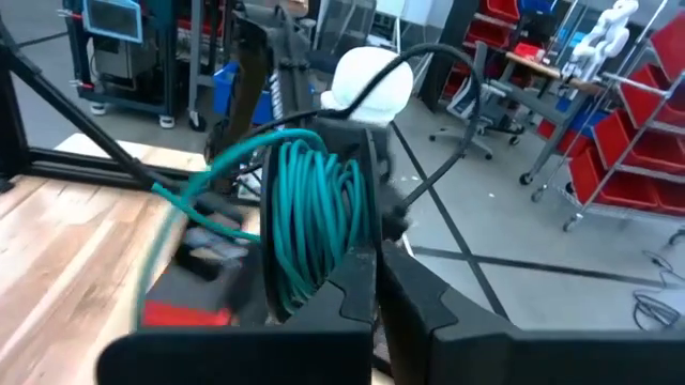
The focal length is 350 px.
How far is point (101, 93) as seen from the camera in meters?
2.315

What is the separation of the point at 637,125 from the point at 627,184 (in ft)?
1.871

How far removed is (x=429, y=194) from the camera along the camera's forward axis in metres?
2.646

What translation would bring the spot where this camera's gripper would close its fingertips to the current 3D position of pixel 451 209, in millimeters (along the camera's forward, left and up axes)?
(2426, -774, -84)

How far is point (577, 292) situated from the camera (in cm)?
206.6

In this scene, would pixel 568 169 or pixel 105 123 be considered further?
pixel 568 169

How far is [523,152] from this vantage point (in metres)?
4.060

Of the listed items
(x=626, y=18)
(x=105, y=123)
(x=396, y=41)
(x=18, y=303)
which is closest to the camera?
(x=18, y=303)

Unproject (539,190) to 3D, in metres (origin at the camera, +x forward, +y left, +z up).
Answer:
(3.039, -1.729, 0.037)

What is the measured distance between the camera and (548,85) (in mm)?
3387

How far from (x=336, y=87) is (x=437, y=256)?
3.654ft

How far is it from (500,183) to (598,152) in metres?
0.774

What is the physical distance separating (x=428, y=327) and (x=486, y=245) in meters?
2.392

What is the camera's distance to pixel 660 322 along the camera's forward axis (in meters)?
2.008

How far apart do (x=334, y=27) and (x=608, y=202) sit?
2922mm

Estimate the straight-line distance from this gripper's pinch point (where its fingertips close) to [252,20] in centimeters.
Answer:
39.7

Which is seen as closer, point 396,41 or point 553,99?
point 553,99

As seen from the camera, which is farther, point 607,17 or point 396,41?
point 396,41

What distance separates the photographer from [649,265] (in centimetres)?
257.3

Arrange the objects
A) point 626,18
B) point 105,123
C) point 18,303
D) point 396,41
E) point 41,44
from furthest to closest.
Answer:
1. point 396,41
2. point 41,44
3. point 626,18
4. point 105,123
5. point 18,303

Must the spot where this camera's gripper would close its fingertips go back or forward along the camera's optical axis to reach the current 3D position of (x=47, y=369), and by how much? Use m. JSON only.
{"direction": "forward", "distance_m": 0.278}

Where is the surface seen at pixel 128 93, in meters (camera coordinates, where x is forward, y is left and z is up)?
(2.422, 1.513, 0.715)

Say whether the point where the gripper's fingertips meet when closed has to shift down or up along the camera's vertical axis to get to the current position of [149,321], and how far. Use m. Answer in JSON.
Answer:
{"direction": "down", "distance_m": 0.144}

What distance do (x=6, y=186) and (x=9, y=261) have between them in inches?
7.45

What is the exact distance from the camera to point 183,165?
0.770 meters

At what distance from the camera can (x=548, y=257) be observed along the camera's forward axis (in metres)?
2.321

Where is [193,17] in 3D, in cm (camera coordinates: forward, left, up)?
(217.5, 95.3, 112.3)
